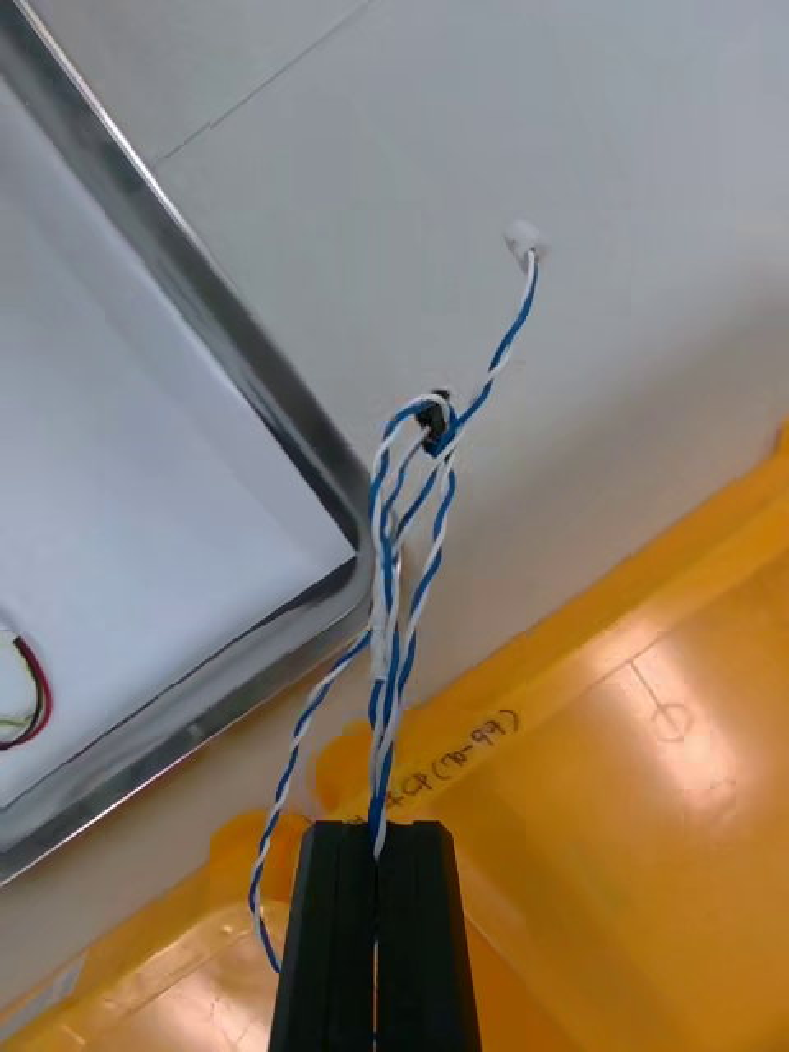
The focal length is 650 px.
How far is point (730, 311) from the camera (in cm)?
26.4
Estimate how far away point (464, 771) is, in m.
0.221
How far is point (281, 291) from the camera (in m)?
0.251
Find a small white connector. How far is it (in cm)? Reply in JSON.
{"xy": [518, 239], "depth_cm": 25.3}
